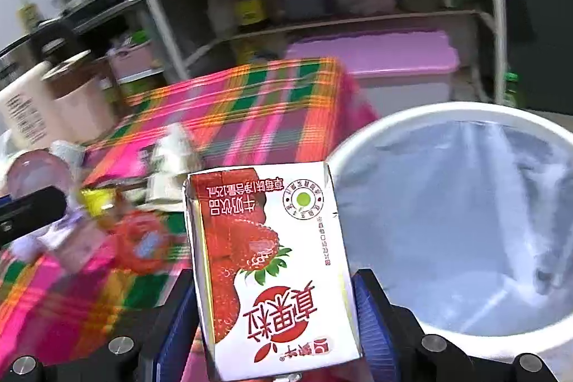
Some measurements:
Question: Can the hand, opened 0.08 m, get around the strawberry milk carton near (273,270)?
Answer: Yes

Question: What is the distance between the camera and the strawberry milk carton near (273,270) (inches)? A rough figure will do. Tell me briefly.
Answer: The strawberry milk carton near (273,270) has a depth from the camera of 4 in.

